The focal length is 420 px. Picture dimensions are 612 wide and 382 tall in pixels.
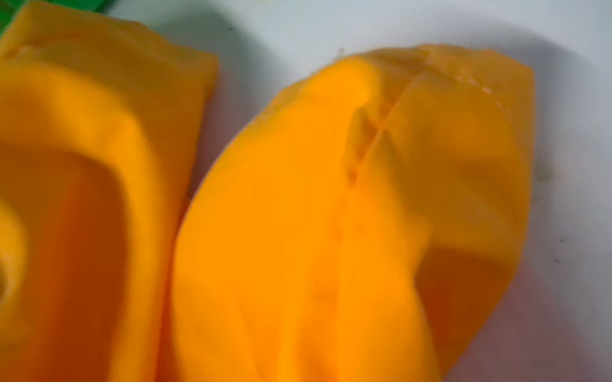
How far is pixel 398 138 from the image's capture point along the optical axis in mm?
89

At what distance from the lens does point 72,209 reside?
142 millimetres

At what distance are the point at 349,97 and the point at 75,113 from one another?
0.303 feet

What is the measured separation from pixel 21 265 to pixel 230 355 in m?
0.06

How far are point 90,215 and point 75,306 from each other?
2.5cm

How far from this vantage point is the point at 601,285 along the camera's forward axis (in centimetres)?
9.5

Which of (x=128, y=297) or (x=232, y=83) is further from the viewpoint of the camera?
(x=232, y=83)

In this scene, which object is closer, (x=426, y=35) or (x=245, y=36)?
(x=426, y=35)

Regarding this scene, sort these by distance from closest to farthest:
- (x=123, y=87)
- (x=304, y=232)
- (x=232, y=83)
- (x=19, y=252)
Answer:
(x=304, y=232)
(x=19, y=252)
(x=123, y=87)
(x=232, y=83)

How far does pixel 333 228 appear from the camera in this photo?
8.9cm

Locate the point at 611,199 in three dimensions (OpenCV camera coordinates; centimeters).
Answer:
(8.4, 0.2, 10.1)

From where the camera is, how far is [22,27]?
0.17 m

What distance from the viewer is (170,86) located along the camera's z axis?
161mm

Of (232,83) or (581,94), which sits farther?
(232,83)

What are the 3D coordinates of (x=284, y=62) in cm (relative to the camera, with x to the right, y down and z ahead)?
(-0.6, -4.4, 17.2)

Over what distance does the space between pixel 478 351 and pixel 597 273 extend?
0.04 metres

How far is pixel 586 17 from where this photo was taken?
0.12 metres

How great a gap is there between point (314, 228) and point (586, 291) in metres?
0.07

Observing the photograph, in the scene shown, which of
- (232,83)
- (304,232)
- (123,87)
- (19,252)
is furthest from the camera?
(232,83)

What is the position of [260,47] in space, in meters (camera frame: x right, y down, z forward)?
(-0.015, -0.051, 0.181)

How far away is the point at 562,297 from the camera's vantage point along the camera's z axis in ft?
0.32

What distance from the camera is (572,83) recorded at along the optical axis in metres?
0.12

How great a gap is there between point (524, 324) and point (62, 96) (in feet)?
0.49
